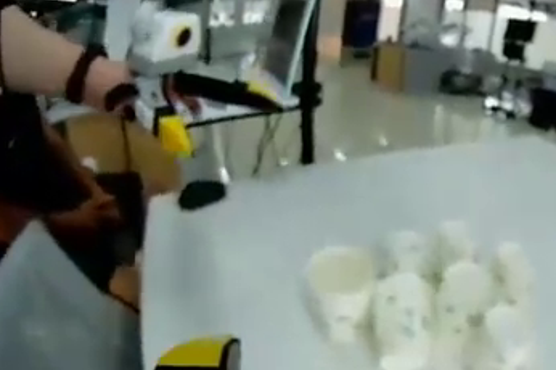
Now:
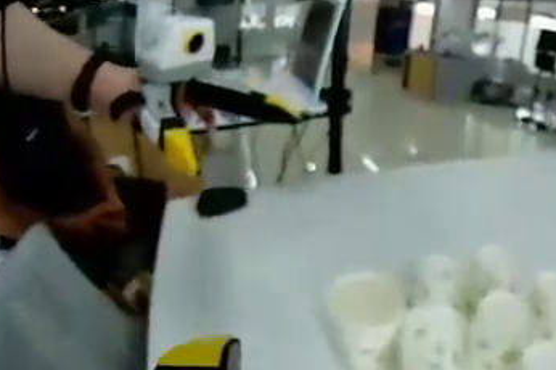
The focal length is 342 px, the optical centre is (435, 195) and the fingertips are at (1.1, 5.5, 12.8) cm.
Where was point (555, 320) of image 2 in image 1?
[515, 287]
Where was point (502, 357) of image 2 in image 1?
[468, 321]
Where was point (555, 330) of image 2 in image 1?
[517, 297]
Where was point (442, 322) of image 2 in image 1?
[411, 290]
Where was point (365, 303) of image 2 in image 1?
[339, 274]
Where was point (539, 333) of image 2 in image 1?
[502, 299]
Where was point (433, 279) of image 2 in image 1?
[402, 252]
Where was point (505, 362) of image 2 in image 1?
[472, 326]
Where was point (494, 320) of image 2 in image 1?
[458, 288]
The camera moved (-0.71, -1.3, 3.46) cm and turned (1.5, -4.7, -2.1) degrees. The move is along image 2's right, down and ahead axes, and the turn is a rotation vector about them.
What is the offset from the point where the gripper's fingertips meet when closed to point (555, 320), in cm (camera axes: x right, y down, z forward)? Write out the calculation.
Match in image 1: (515, 287)
Lens distortion: too large to triangulate
Depth by eye ≈ 32.4 cm
Right of the camera ≈ 12.5 cm
Down from the camera ≈ 13.1 cm
From the fingertips = (right, down, depth) - fingertips = (12.5, 13.1, 32.4) - (1.1, 5.5, 12.8) = (11.4, 7.6, 19.6) cm
Between the fingers? no
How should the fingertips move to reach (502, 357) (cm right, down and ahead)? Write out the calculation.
Match in image 1: (468, 321)
Lens distortion: too large to triangulate
Depth by eye ≈ 28.5 cm
Right of the camera ≈ 6.2 cm
Down from the camera ≈ 15.0 cm
From the fingertips = (right, down, depth) - fingertips = (6.2, 15.0, 28.5) - (1.1, 5.5, 12.8) = (5.1, 9.5, 15.7) cm
Between the fingers? no
